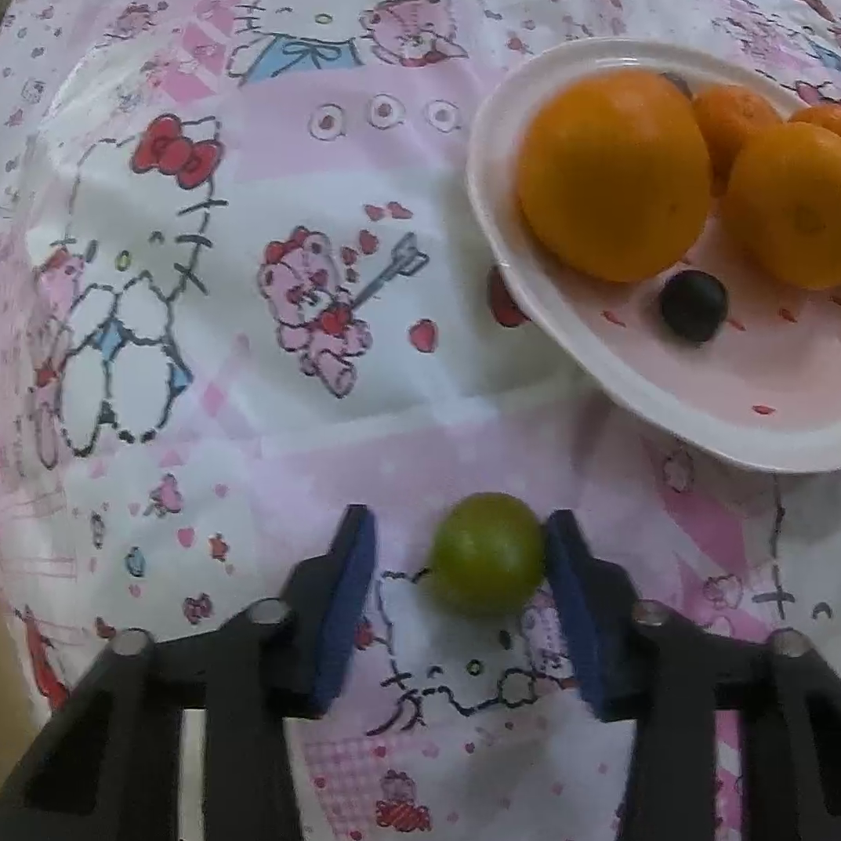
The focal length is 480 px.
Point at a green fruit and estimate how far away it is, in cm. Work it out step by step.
Pixel: (488, 552)
Edge pixels: (427, 555), (544, 555)
Size in pixels = 544 - 427 = 117 px
Real size ≈ 2.8 cm
Distance from the camera = focal length · real size / size in pixels = 480 · 2.8 / 117 = 11.5 cm
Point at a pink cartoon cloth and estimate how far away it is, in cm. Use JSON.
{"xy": [219, 382], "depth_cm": 13.2}
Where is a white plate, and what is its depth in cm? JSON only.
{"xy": [806, 436], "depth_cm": 11.6}
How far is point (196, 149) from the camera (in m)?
0.144
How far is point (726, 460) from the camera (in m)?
0.108
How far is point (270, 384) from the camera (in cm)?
13.3
